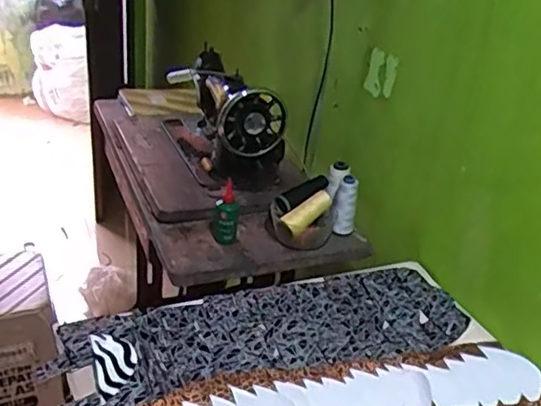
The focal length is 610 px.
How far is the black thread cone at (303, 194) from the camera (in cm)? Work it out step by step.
Endpoints: (276, 208), (326, 176)
Real size: about 11.1 cm
Apparent size = sqrt((326 - 276)^2 + (208 - 176)^2) = 59 px
Distance = focal length * real size / apparent size = 610 * 11.1 / 59 = 114.8 cm
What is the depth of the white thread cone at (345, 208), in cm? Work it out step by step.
Endpoints: (348, 174), (342, 235)
Real size: about 11.6 cm
Apparent size = sqrt((348 - 342)^2 + (235 - 174)^2) = 61 px
Distance = focal length * real size / apparent size = 610 * 11.6 / 61 = 116.0 cm
